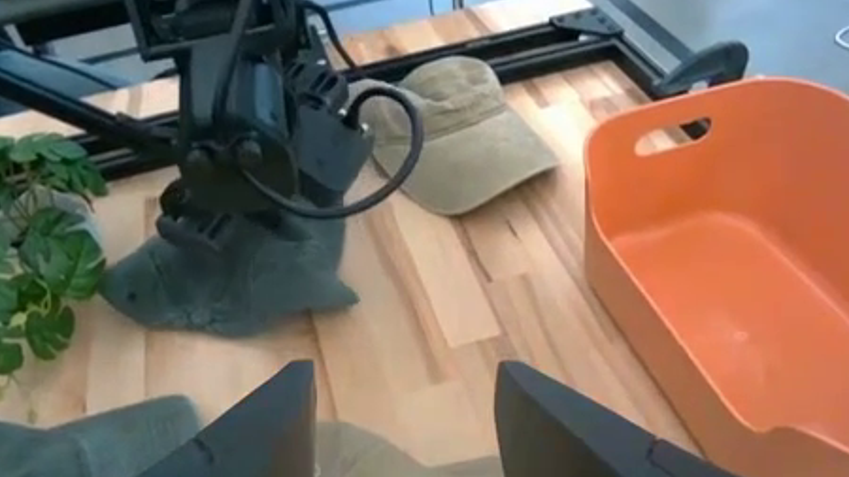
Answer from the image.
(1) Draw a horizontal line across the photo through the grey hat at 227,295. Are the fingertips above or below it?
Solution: below
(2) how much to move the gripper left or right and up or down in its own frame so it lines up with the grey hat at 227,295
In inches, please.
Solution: left: 4.5 in / down: 4.9 in
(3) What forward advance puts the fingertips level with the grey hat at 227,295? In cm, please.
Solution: 35.9 cm
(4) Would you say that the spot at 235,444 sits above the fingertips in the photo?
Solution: no
